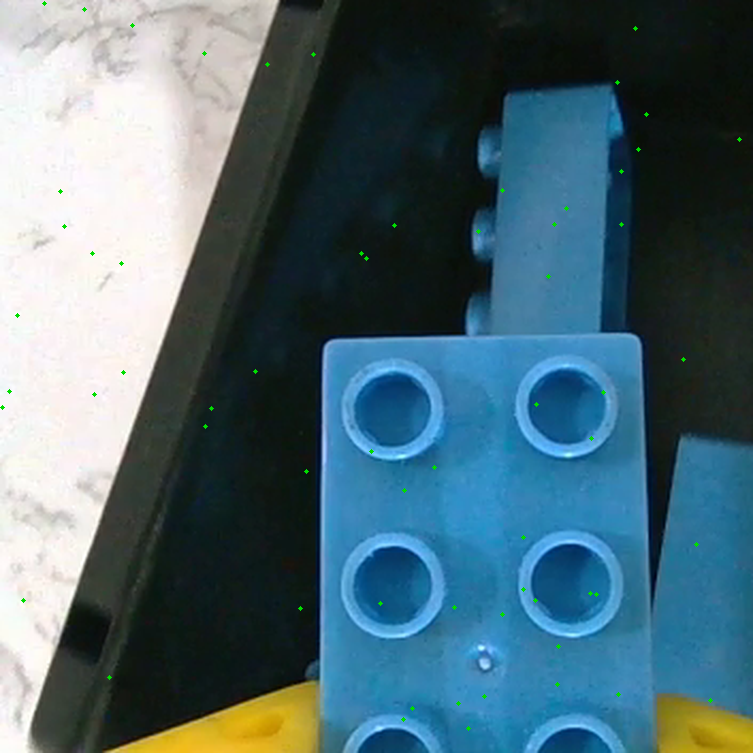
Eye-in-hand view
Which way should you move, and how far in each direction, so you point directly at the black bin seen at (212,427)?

left by 3.7 cm / up by 2.4 cm

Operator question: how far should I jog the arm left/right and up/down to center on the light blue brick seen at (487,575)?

left by 0.0 cm / up by 2.5 cm

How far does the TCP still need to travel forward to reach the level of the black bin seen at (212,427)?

about 2.9 cm

